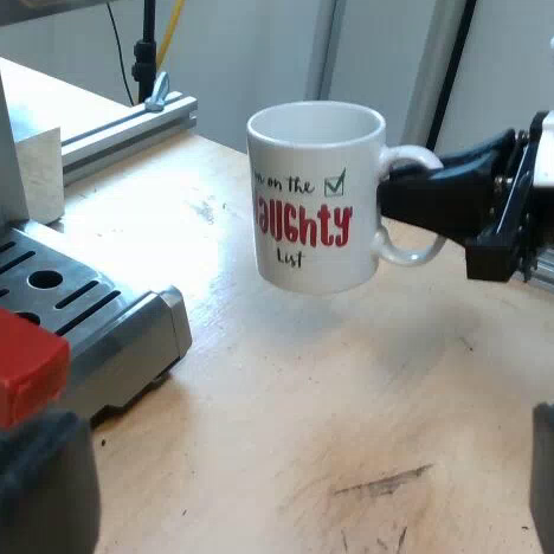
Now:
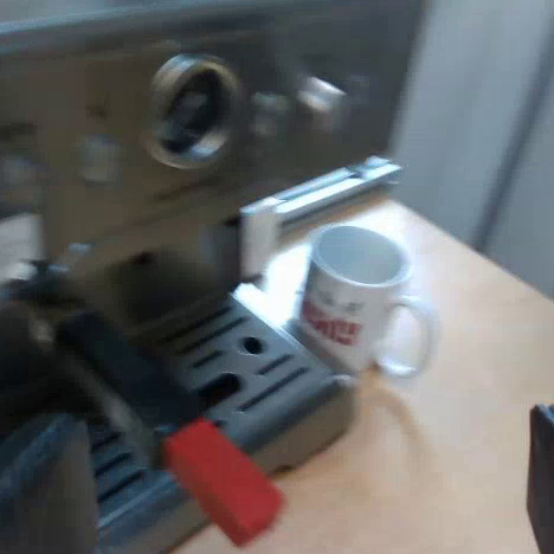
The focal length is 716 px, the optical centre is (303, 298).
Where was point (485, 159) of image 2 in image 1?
hidden
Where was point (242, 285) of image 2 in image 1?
[29, 223]
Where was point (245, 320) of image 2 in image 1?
[34, 253]
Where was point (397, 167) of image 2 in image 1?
[196, 102]
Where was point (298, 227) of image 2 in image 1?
[90, 173]
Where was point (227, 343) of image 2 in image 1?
[13, 281]
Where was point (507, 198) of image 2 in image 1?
hidden
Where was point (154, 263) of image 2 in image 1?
out of view
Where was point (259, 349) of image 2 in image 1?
[56, 281]
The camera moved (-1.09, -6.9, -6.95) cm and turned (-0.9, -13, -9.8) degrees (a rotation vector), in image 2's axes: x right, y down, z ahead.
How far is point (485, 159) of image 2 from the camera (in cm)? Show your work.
Same point in image 1: hidden, so can't triangulate
Estimated depth ≈ 147.4 cm
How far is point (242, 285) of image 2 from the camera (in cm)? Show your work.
Same point in image 1: (29, 223)
Lens distortion: small
With the camera's turn undone = (29, 223) rotated by (0.9, 13, 9.8) degrees = (218, 186)
Shift in y = 186 − 285 = -99 px
Pixels from centre = 186 − 298 = -112 px
Depth = (focal length × move down − pixels from centre × move ahead) / shift = (716 × (-6.9) − (-112) × (-6.95)) / (-99) = (-4940.4 − 778.4) / (-99) = -5718.8 / (-99) = 57.8 cm
